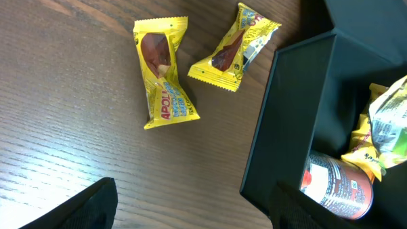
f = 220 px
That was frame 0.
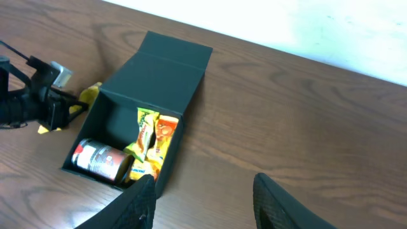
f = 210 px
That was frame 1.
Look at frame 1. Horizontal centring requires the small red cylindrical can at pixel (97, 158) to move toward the right.
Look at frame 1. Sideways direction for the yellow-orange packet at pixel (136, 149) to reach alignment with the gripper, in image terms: right.
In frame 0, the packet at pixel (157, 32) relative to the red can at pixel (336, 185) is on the left.
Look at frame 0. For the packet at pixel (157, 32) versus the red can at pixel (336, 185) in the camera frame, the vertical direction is up.
